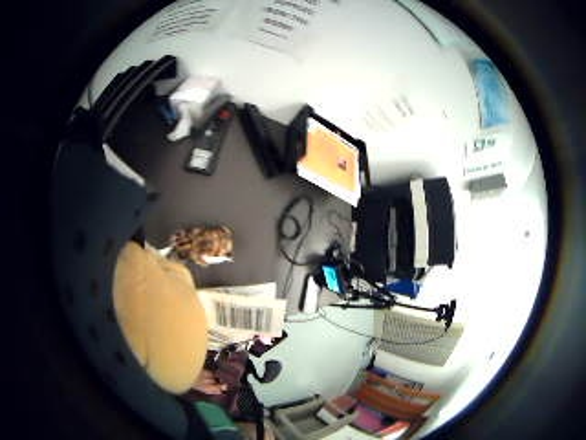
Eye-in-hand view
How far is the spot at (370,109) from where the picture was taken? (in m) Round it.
0.39 meters
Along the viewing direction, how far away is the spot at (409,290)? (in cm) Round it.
116 centimeters
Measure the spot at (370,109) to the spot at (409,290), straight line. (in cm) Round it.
182 centimeters
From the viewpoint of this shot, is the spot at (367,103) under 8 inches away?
no
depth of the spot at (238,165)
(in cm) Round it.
41 centimeters
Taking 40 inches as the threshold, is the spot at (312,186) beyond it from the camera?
no
